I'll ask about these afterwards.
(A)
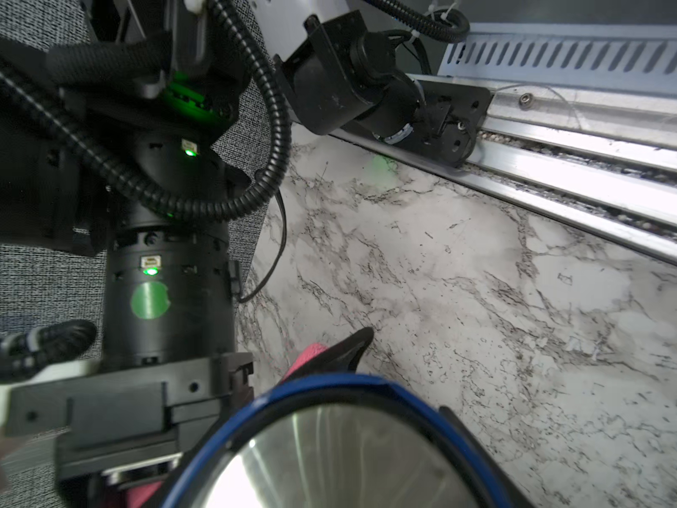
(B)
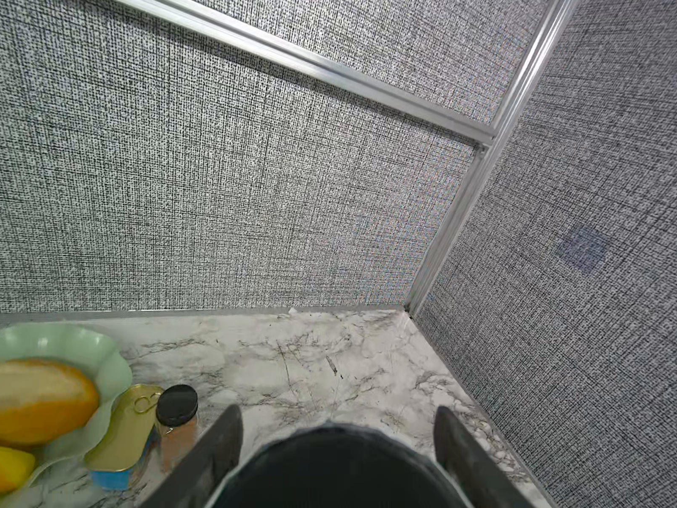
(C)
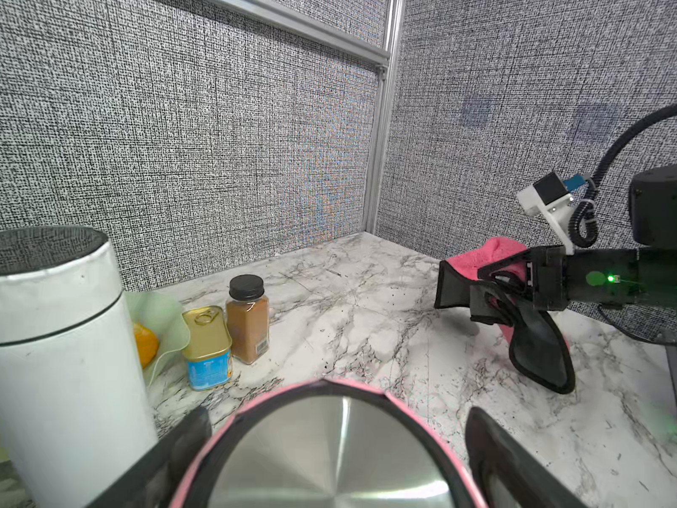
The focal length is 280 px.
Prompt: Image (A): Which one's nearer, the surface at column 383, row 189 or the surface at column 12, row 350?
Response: The surface at column 12, row 350, by the look of it.

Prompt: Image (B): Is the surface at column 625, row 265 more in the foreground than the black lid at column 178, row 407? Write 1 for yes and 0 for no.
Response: 0

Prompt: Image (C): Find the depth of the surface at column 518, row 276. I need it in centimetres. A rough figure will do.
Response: Approximately 36 cm.

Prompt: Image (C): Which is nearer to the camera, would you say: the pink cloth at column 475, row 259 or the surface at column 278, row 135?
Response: The pink cloth at column 475, row 259 is the nearer one.

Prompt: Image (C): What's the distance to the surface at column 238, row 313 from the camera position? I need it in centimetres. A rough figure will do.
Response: That's 35 cm.

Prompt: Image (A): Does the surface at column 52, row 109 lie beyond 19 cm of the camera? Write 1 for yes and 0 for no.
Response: 0

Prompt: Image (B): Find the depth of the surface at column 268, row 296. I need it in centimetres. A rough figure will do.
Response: It's roughly 67 cm from the lens.

